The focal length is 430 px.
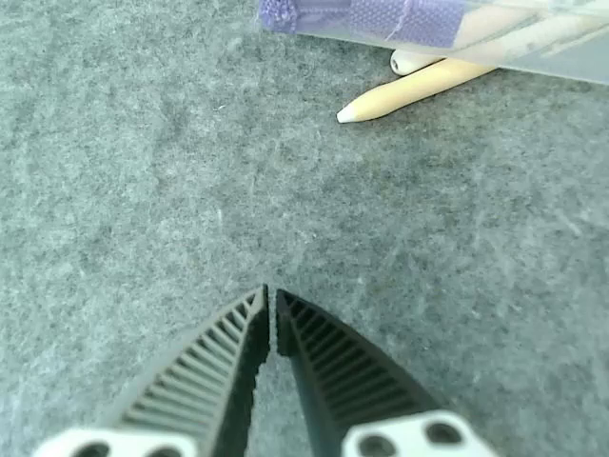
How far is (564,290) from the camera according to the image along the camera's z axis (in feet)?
0.50

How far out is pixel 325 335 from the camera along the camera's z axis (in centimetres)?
10.8

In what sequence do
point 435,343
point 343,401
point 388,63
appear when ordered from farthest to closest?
point 388,63 → point 435,343 → point 343,401

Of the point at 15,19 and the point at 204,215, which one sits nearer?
the point at 204,215

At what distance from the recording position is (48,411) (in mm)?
146

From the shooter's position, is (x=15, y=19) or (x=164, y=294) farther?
(x=15, y=19)

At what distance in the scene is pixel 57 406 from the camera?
14.7 cm

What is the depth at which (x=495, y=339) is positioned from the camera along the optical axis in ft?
0.48

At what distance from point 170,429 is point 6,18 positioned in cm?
20.5

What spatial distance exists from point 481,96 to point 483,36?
0.080ft

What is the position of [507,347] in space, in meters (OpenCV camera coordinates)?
(0.070, 0.040, 0.147)

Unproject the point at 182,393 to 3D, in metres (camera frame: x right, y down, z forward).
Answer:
(-0.025, 0.033, 0.088)

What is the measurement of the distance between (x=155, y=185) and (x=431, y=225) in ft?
0.35

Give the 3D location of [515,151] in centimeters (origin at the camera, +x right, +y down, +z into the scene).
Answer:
(8.2, -3.0, 16.6)

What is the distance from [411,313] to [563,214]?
0.07 meters

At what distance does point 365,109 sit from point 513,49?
63 millimetres

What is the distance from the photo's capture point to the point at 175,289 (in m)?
0.16

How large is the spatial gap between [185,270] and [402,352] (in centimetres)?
8.3

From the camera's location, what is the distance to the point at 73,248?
162 millimetres

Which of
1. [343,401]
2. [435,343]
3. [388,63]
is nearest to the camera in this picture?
[343,401]

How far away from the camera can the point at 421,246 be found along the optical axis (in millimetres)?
157

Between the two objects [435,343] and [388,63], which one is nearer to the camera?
[435,343]

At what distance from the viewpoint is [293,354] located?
0.368ft
